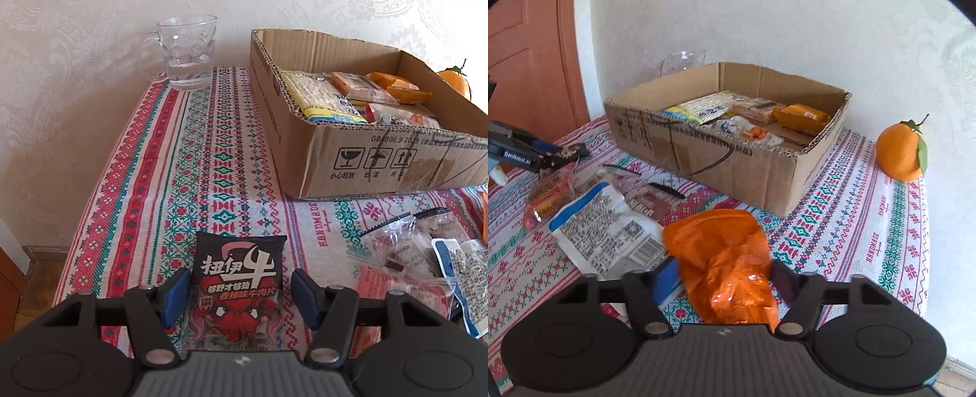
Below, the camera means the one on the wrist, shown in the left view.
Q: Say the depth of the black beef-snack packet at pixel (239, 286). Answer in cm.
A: About 12.9 cm
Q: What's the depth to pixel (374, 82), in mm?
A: About 334 mm
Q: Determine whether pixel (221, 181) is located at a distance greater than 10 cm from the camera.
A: Yep
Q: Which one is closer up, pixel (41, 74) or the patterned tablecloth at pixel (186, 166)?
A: The patterned tablecloth at pixel (186, 166)
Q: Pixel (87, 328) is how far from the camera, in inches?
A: About 2.6 in
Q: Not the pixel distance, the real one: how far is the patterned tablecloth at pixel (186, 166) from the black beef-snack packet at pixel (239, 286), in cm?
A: About 13.8 cm
